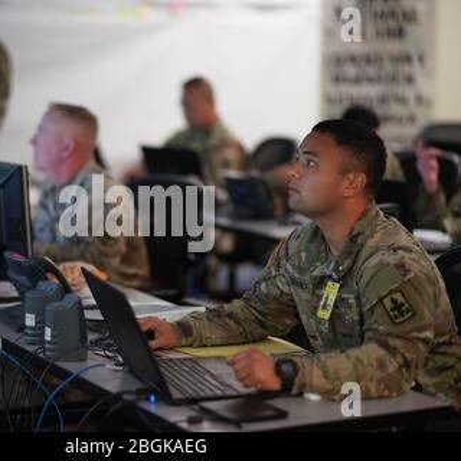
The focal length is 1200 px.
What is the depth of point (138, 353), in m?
2.656
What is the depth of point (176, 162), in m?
6.582
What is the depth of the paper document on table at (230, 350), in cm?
303.7
